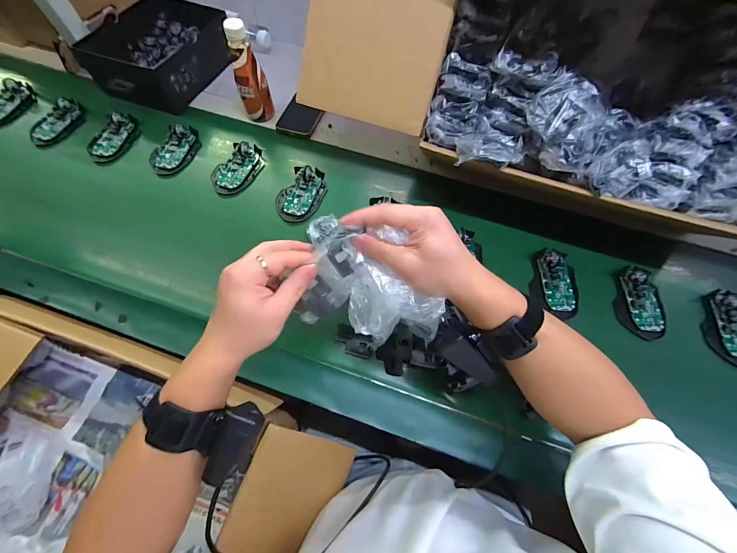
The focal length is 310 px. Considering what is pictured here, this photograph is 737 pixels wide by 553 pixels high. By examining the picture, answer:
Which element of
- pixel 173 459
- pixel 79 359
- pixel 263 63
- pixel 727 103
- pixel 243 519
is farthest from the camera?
pixel 263 63

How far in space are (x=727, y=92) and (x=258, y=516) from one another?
751 mm

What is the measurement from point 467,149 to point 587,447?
363 millimetres

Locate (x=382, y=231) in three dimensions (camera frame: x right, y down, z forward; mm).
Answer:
(14, -42, 296)

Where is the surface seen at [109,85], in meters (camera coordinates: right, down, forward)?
(-0.508, -0.375, 0.610)

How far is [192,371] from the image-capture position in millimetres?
281

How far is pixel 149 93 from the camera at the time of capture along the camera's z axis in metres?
0.598

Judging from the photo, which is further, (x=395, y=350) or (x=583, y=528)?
(x=395, y=350)

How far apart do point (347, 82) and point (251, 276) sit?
29.9 centimetres

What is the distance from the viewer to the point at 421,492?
354 mm

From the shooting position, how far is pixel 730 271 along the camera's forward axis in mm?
524

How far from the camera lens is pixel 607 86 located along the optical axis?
0.432 meters

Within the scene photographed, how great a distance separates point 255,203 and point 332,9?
345 millimetres

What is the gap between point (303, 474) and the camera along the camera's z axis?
39.3cm

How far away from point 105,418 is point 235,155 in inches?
18.09

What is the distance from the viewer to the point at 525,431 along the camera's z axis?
41.2 cm

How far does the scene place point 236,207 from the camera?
0.607 meters

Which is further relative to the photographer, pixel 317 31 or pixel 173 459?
pixel 317 31

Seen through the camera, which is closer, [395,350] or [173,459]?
[173,459]

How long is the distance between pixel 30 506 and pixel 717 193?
3.144ft

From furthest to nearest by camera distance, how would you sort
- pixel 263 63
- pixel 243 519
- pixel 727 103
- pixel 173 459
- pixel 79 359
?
pixel 263 63
pixel 79 359
pixel 727 103
pixel 243 519
pixel 173 459

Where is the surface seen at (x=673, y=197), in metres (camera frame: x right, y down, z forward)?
(0.421, -0.109, 0.429)

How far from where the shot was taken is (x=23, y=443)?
0.400 metres
